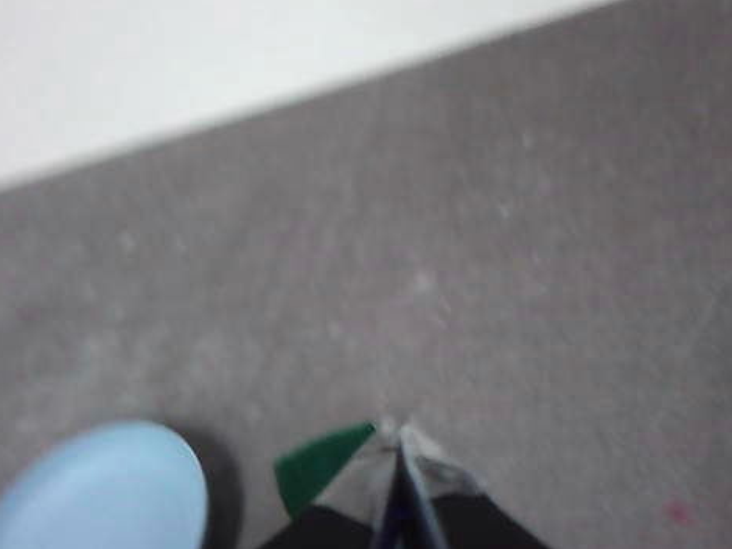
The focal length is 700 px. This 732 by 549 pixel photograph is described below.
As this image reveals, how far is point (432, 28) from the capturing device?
0.726 metres

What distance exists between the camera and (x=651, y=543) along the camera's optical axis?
1.092 feet

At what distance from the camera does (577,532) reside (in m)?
0.351

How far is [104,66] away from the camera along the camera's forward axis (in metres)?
0.823

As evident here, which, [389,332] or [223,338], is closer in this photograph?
[389,332]

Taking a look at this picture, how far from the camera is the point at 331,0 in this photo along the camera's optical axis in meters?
0.723

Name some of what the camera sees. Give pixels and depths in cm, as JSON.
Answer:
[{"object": "sponge", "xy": [320, 468], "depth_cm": 42.6}, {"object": "plate", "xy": [94, 517], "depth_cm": 49.4}]

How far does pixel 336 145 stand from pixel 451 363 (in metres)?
0.320

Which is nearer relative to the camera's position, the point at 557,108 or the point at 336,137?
the point at 557,108

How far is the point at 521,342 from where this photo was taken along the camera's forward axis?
446 millimetres

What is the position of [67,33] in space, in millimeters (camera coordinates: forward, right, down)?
(799, -325, -262)

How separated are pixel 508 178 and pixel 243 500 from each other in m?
0.314

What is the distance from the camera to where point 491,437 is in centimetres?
40.9

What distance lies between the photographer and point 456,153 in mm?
612

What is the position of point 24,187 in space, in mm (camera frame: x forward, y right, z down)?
(958, -449, -114)

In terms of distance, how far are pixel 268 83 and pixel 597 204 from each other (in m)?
0.444

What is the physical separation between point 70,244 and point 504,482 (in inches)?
23.17

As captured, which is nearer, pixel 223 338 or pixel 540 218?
pixel 540 218
